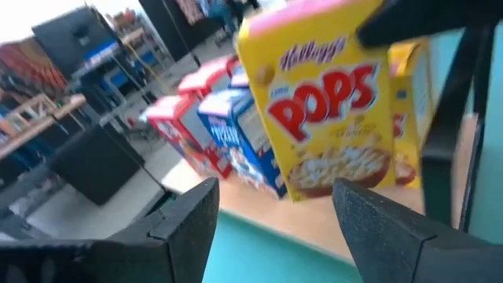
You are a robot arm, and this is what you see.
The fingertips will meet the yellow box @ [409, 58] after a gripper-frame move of 3.9 inches right, 2.0 inches up and 3.6 inches forward.
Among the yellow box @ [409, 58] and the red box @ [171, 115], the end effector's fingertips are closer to the yellow box.
